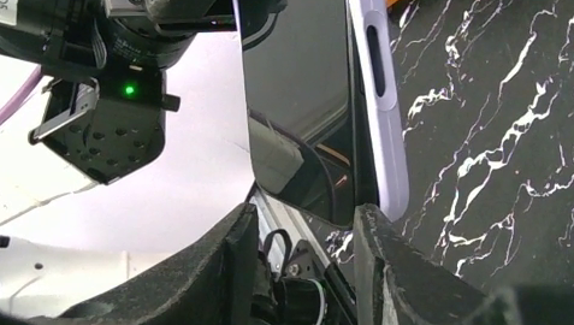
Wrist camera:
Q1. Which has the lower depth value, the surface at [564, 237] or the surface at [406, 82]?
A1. The surface at [564, 237].

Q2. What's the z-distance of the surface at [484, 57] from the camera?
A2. Around 469 mm.

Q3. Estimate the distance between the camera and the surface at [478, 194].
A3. Around 438 mm.

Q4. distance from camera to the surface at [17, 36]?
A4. Around 275 mm.

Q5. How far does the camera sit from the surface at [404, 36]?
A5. Around 589 mm.

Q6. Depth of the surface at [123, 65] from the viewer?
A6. Around 309 mm.

